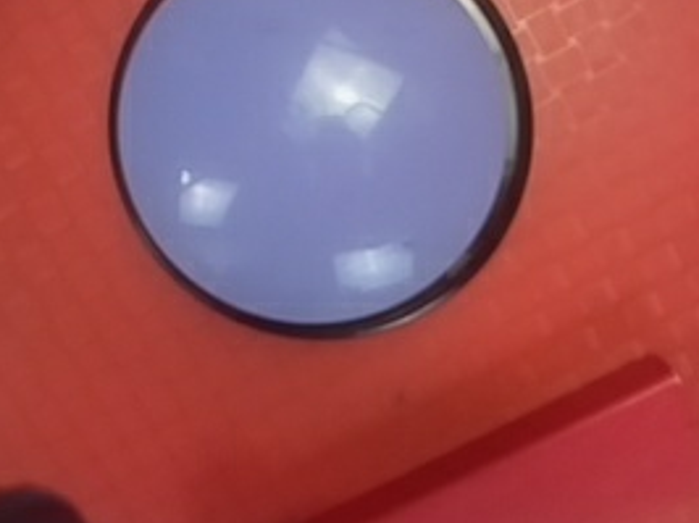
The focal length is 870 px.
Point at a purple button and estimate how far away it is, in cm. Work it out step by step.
Position in the image: (321, 93)
Edges: (114, 126), (526, 126)
Apparent span = 526 - 114 = 412 px
Actual span: about 7.3 cm
Depth = focal length * actual span / apparent span = 870 * 7.3 / 412 = 15.4 cm
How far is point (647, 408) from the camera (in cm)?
18.2
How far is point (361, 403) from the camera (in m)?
0.192
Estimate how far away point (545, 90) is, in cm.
18.6
